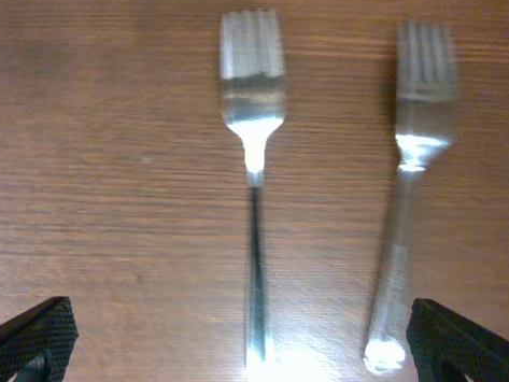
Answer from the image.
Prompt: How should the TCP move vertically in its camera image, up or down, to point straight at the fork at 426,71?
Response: up

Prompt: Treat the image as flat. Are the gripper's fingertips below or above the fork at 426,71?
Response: below

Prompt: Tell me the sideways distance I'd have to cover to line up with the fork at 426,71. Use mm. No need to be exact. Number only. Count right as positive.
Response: +91

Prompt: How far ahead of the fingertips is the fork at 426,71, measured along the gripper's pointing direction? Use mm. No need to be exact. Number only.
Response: 105

